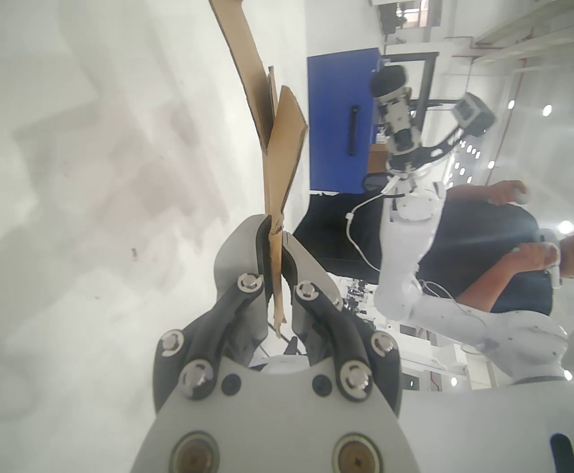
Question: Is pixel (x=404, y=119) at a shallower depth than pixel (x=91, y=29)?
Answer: No.

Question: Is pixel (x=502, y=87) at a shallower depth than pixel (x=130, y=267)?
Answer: No.

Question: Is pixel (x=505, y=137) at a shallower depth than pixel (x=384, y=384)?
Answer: No.

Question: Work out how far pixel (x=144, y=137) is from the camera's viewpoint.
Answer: Approximately 6.9 inches.

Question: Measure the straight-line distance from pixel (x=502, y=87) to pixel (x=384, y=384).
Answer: Approximately 315.4 inches.

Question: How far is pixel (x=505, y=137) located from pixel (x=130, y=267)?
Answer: Approximately 299.2 inches.

